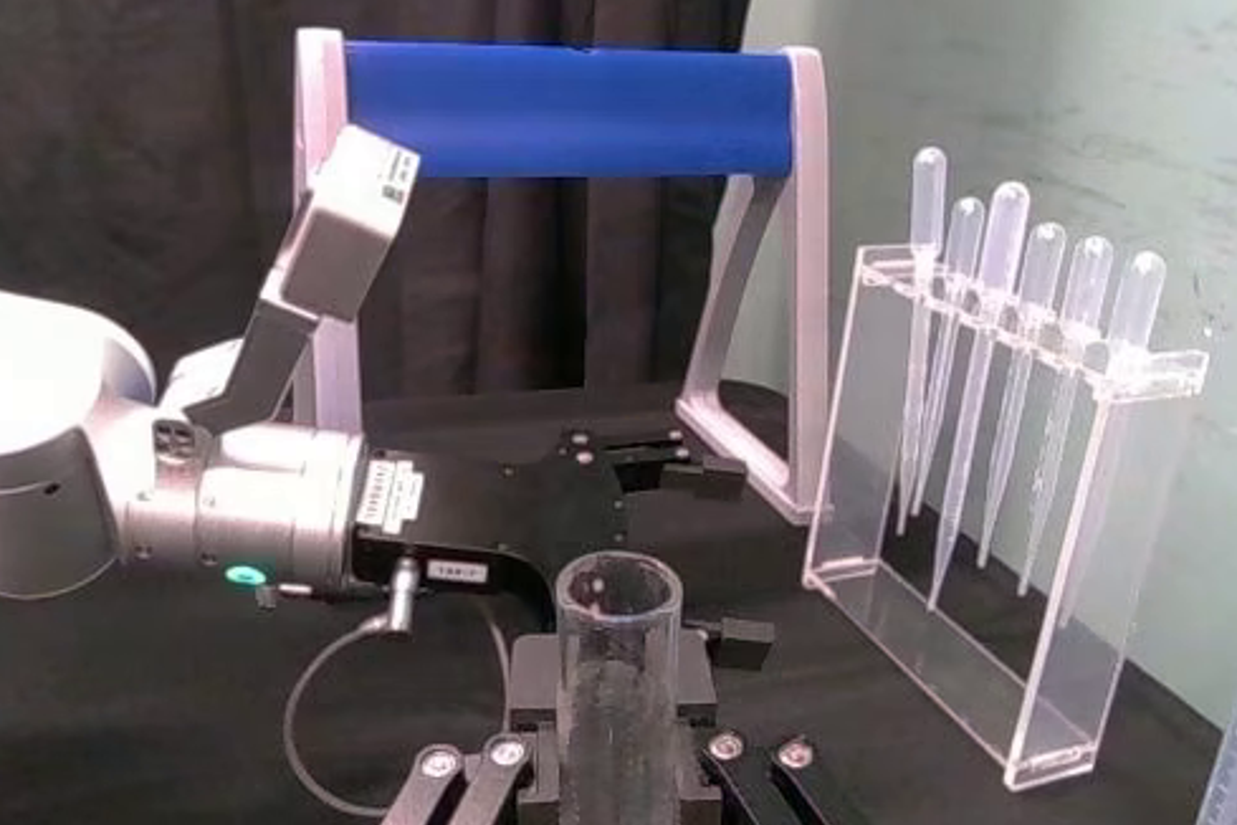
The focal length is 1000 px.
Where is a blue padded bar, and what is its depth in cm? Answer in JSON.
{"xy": [484, 110], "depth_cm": 51.9}
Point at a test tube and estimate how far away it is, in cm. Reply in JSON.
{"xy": [615, 595], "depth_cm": 14.7}
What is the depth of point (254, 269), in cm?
120.4
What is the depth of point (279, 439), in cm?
35.3
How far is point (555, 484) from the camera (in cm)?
37.1
